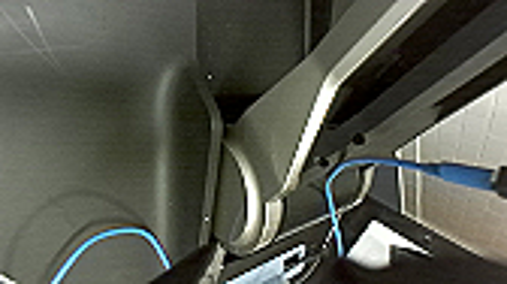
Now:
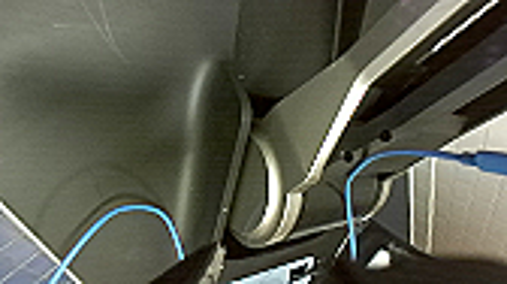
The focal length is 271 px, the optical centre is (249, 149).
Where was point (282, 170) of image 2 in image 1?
[258, 179]
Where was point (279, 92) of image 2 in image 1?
[252, 89]
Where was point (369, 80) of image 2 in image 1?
[339, 80]
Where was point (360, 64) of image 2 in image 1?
[327, 65]
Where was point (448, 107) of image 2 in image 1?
[419, 107]
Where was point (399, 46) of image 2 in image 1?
[366, 45]
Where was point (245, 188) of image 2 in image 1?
[225, 197]
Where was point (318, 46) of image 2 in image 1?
[289, 34]
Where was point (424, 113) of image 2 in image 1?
[395, 115]
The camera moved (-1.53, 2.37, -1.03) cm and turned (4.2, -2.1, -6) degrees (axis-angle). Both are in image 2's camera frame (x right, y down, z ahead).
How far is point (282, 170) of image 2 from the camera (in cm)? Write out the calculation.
Match in image 1: (258, 179)
Lens distortion: small
Without the rotation = (258, 179) rotated by (-4.2, 2.1, 6) degrees = (264, 201)
Parallax in y = 201 - 170 = 31 px
Pixels from centre = 201 - 149 = 52 px
Depth = (focal length * move down - pixels from centre * move ahead) / parallax = (271 * 2.37 - 52 * (-1.03)) / 31 = (642.27 - (-53.56)) / 31 = 695.83 / 31 = 22.4 cm
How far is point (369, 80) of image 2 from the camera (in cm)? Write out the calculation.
Match in image 1: (339, 80)
Lens distortion: small
Without the rotation = (339, 80) rotated by (-4.2, 2.1, 6) degrees = (354, 110)
Parallax in y = 110 - 80 = 30 px
Pixels from centre = 110 - 149 = -39 px
Depth = (focal length * move down - pixels from centre * move ahead) / parallax = (271 * 2.37 - (-39) * (-1.03)) / 30 = (642.27 - 40.17) / 30 = 602.1 / 30 = 20.1 cm
